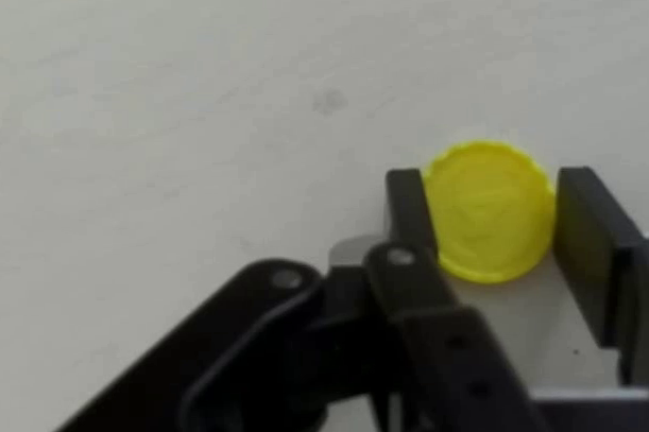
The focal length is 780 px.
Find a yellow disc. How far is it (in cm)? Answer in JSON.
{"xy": [490, 227], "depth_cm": 17.7}
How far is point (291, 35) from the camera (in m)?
0.191
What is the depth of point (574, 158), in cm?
18.2
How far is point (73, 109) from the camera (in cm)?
18.9
